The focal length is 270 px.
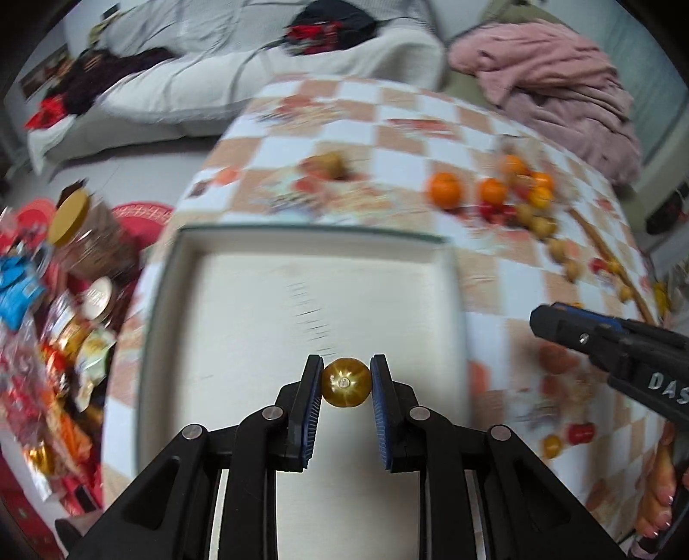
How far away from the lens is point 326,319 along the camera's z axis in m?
0.187

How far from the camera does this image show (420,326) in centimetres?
19.3

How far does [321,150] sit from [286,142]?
4.6cm

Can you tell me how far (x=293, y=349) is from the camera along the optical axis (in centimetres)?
17.6

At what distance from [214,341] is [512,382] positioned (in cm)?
23.7

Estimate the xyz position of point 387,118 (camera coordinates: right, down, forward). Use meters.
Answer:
(0.057, -0.247, 0.312)

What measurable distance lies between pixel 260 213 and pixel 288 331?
115 millimetres

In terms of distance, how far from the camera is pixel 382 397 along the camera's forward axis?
0.090 m

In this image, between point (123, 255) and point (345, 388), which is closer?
point (345, 388)

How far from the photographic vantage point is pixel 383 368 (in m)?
0.109

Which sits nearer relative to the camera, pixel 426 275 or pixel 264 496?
pixel 264 496

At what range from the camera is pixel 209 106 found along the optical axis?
2.262ft

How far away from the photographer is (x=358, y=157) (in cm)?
26.8

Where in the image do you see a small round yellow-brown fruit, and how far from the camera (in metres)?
(346, 382), 0.109 metres

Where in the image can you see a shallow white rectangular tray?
(448, 301)

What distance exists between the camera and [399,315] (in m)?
0.194

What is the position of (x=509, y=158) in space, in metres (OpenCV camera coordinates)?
(0.208, -0.173, 0.260)

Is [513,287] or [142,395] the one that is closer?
[142,395]

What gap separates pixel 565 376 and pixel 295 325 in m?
0.257
